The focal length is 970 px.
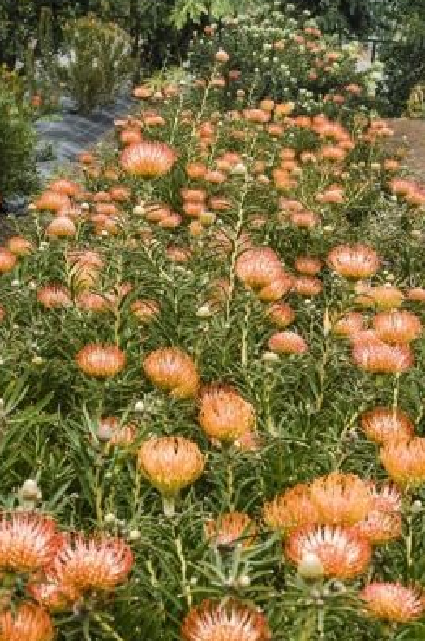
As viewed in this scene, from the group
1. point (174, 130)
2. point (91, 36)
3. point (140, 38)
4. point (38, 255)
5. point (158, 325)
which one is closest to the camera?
point (158, 325)

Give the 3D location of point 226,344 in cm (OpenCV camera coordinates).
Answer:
(3, 6, 227)

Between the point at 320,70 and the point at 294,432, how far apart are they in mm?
8177

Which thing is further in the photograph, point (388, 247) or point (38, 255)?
point (388, 247)

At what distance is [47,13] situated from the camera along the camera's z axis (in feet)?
37.0

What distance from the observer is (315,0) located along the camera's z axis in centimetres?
1290

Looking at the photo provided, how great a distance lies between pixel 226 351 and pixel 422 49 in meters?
12.1

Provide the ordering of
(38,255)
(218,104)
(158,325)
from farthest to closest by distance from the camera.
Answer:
(218,104) → (38,255) → (158,325)

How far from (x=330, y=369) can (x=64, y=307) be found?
68 cm

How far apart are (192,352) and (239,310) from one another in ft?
0.76

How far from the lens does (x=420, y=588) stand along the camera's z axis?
52.1 inches

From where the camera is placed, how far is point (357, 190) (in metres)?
5.42

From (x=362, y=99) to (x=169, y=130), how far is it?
5149 millimetres

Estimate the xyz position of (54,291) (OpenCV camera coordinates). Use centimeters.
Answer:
(-41, -8, 253)

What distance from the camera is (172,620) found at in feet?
4.12

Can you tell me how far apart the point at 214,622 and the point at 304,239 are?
3.07 metres

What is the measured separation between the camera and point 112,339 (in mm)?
2225

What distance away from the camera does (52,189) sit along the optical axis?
136 inches

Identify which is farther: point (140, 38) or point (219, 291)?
point (140, 38)

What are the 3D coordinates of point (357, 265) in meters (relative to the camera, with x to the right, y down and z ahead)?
(0.32, -0.12, 2.10)

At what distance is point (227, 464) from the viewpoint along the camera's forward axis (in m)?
1.42

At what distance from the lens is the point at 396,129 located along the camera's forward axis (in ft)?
34.1

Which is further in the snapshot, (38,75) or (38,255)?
(38,75)
